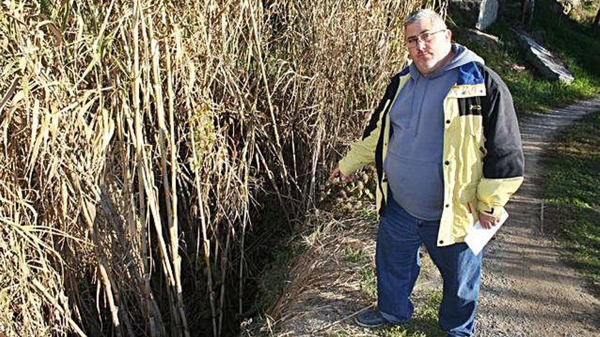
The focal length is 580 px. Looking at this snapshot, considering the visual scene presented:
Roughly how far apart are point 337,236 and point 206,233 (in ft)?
3.12

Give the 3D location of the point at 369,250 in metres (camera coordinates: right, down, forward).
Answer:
(0.46, 0.54, 3.83)

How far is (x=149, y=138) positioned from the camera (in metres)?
3.14

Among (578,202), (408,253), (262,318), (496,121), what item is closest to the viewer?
(496,121)

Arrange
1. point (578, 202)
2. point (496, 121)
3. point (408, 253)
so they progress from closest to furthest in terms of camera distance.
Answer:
point (496, 121)
point (408, 253)
point (578, 202)

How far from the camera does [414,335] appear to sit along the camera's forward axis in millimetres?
3039

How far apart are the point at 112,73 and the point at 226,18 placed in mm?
852

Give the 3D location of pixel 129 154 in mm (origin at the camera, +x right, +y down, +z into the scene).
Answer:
(-828, -66, 2822)

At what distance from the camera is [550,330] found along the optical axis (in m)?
3.14

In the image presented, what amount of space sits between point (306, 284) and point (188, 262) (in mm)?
731

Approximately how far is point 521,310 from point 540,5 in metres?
11.6

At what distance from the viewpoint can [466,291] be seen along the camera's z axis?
2719 mm

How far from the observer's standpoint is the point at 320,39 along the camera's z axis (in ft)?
12.8

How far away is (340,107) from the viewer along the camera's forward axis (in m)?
4.22

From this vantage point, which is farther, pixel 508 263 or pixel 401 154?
pixel 508 263

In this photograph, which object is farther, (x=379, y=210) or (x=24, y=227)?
(x=379, y=210)

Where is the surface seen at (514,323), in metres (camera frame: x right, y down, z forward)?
(1.17, 0.85, 3.19)

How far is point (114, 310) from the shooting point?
3.03m

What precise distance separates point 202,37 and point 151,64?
0.46m

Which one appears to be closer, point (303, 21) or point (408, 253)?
point (408, 253)

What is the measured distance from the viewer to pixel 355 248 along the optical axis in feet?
12.6

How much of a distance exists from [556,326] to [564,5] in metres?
12.6

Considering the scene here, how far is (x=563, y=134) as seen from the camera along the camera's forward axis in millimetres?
6832
